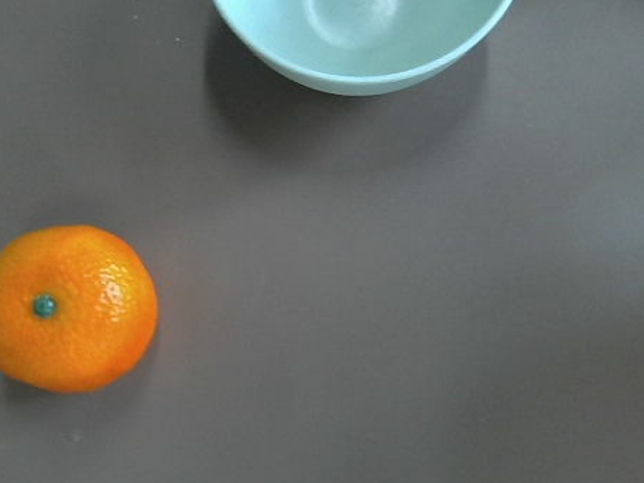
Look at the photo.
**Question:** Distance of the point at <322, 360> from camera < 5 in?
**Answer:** no

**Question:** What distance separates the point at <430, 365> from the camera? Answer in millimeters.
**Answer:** Maybe 296 mm.

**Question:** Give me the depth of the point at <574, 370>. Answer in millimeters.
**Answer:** The depth is 294 mm.

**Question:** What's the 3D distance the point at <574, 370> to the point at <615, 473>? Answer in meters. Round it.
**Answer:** approx 0.05 m

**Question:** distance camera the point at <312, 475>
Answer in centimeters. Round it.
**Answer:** 29 cm, roughly.

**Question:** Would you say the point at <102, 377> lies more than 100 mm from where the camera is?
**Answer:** yes

